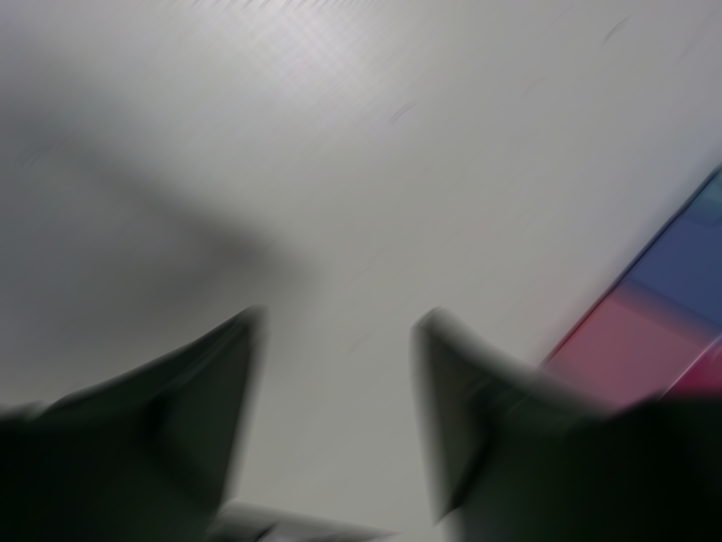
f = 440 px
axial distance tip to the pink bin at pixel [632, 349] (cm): 7
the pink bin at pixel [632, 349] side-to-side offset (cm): right: 19
